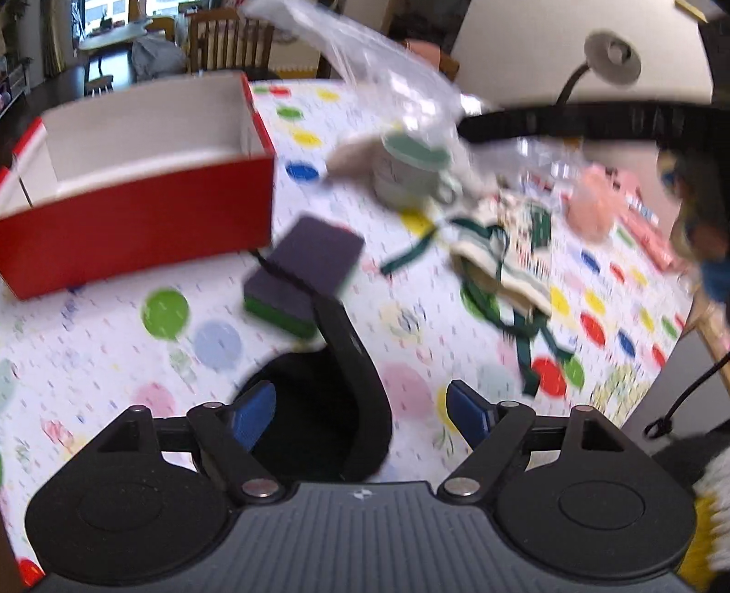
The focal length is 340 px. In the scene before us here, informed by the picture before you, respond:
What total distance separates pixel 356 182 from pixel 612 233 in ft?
1.709

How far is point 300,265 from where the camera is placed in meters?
0.269

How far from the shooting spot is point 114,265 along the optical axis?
0.240 meters

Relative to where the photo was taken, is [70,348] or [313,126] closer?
[70,348]

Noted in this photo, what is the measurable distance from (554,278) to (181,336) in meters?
0.423

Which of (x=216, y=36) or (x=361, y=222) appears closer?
(x=361, y=222)

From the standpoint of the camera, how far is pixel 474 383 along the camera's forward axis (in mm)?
274

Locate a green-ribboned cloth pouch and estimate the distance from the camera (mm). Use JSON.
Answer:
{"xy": [503, 255], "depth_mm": 341}

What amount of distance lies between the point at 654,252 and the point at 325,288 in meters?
0.717

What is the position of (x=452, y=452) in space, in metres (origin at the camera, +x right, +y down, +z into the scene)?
(0.064, 0.114, 0.229)

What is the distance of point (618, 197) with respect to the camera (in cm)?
45.4

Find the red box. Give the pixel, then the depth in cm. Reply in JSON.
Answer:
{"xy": [136, 223], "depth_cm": 21.9}

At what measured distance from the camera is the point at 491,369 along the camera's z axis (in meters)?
0.287

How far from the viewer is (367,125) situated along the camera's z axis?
0.523m

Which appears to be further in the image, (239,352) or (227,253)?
(227,253)

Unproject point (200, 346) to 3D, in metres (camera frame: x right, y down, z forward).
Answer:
(-0.125, 0.038, 0.239)

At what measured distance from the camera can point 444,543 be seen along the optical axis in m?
0.041

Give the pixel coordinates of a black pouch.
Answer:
[319,411]

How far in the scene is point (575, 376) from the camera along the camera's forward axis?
1.012ft

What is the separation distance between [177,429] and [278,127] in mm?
488

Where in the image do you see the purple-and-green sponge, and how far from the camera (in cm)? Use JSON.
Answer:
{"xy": [322, 250], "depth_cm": 28.5}
